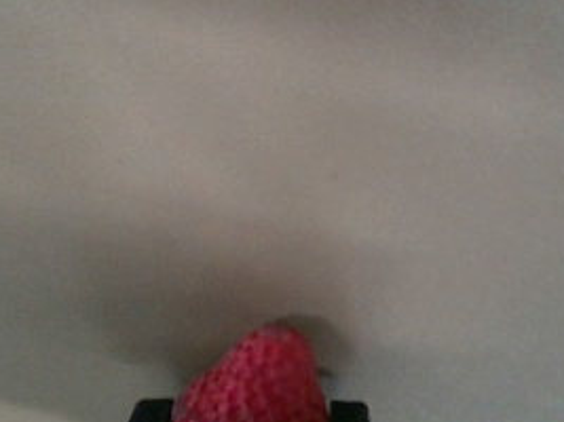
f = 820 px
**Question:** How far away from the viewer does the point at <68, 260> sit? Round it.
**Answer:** roughly 15 centimeters

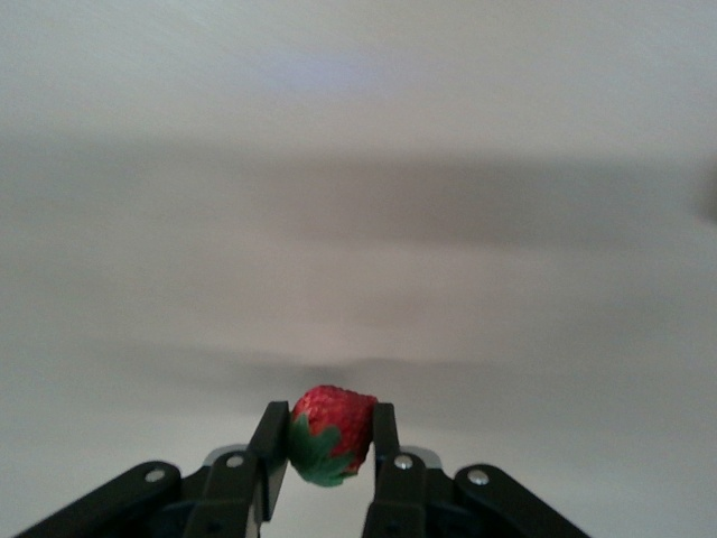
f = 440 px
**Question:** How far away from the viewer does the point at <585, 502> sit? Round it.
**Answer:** roughly 21 centimeters

